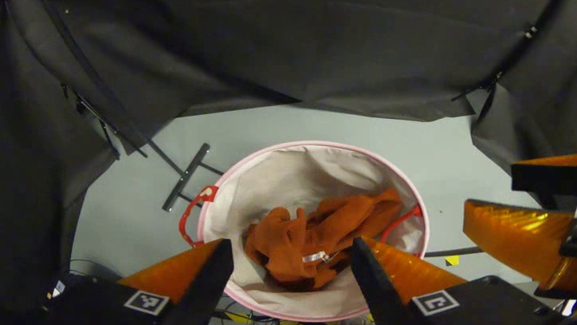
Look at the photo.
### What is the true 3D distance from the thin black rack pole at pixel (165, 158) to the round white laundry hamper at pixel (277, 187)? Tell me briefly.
About 474 millimeters.

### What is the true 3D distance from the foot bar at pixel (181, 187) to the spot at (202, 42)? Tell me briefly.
About 575 millimeters.

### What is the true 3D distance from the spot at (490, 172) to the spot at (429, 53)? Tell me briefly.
About 815 millimeters.

